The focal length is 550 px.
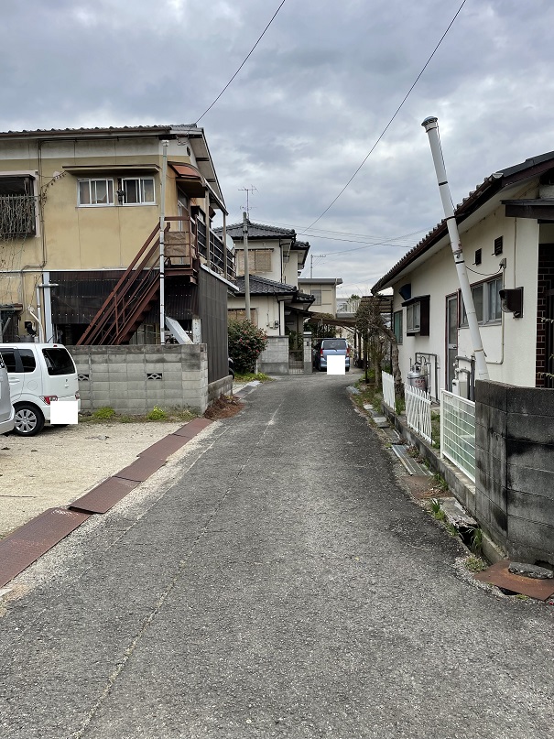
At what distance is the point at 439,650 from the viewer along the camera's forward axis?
2.98 m

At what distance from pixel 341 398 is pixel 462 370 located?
6.60 m

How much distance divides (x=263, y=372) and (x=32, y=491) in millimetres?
20152

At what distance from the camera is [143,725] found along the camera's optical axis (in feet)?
7.97

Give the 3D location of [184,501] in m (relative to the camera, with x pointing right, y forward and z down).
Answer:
(-0.99, 5.91, 1.42)

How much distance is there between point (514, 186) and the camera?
6.05 meters

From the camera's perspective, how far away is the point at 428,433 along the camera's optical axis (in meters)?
7.62

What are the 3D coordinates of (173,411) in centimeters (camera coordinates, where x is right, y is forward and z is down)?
(-217, 1149, 88)

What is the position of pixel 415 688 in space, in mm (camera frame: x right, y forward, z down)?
(670, 2660, 1543)

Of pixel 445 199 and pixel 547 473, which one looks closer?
pixel 547 473

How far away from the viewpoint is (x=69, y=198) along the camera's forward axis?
13055 millimetres

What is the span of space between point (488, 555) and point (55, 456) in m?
6.15

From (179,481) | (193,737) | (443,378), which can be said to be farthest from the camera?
(443,378)

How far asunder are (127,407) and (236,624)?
28.7ft

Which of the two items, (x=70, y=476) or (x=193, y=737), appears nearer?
(x=193, y=737)

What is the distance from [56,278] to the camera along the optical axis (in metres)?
13.0

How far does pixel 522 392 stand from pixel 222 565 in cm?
253

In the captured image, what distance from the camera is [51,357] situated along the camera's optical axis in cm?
987

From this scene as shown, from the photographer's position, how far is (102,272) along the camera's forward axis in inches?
511

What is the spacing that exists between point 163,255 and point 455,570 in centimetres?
953

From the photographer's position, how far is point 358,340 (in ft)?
99.8

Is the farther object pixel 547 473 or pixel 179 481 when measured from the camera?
pixel 179 481

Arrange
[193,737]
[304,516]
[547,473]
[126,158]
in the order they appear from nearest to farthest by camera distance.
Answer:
[193,737] → [547,473] → [304,516] → [126,158]
